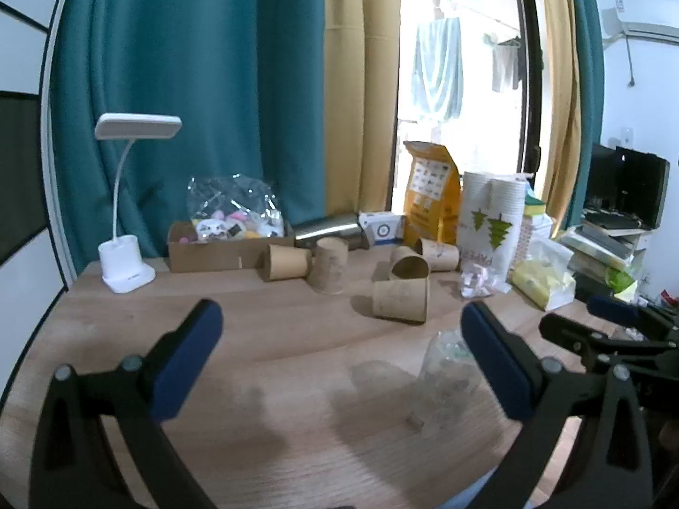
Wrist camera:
Horizontally in the image, the cardboard box at x=243, y=252 is, relative to the white desk lamp, to the right.
With the cardboard box at x=243, y=252 as the reference, the cup lies to the right in the picture.
